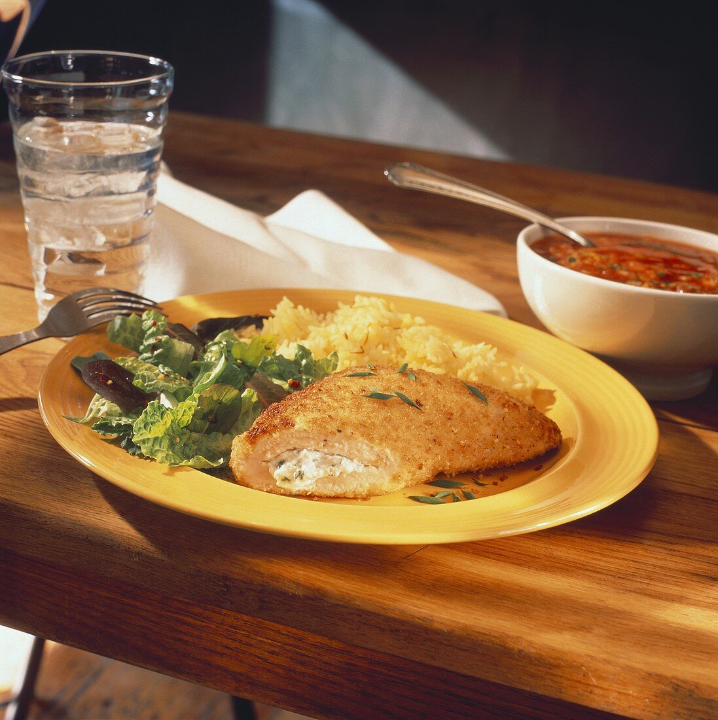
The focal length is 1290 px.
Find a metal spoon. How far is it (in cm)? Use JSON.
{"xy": [473, 194], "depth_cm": 72.9}
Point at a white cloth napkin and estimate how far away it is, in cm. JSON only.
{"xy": [285, 251], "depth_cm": 78.6}
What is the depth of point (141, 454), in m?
0.504
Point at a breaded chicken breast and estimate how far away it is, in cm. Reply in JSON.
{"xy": [385, 434], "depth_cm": 52.2}
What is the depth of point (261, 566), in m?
0.485
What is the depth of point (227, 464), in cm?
52.2
